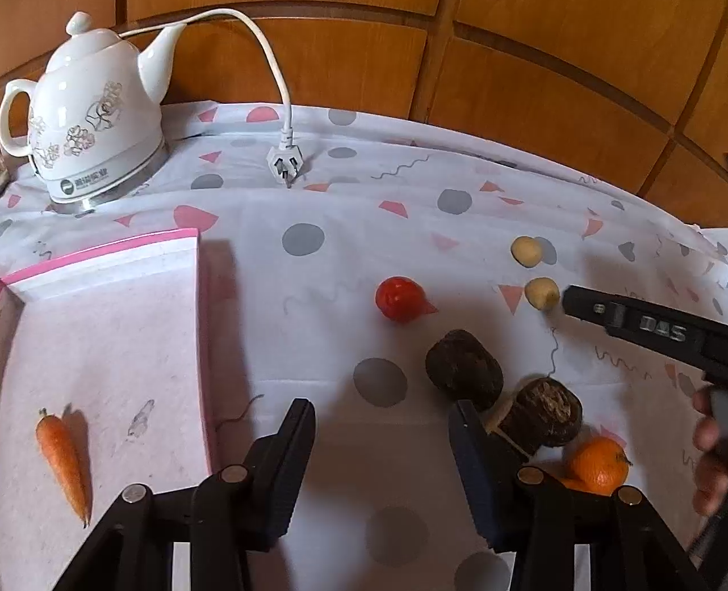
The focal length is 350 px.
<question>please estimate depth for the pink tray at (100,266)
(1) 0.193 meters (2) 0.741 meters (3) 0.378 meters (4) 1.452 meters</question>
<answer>(1) 0.193 meters</answer>
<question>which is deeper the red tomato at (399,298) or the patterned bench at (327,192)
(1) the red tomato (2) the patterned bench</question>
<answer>(2) the patterned bench</answer>
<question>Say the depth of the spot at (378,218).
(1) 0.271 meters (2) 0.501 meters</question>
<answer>(1) 0.271 meters</answer>
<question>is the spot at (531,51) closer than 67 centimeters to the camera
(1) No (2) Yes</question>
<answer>(2) Yes</answer>
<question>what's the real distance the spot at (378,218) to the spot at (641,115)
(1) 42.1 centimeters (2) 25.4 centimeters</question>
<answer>(1) 42.1 centimeters</answer>
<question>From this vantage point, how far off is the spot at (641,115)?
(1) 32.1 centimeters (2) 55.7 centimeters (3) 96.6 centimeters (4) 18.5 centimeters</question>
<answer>(1) 32.1 centimeters</answer>
